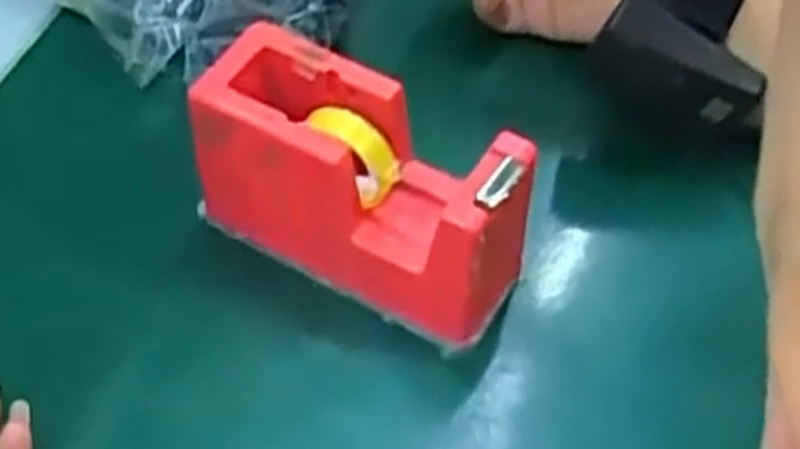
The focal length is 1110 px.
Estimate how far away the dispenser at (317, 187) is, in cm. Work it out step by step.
Edge pixels: (187, 107), (521, 258)
Actual size ≈ 14.4 cm
Size in pixels = √((521 − 187)² + (258 − 107)²) = 367 px
Depth = focal length × actual size ÷ size in pixels = 1110 × 14.4 ÷ 367 = 43.6 cm
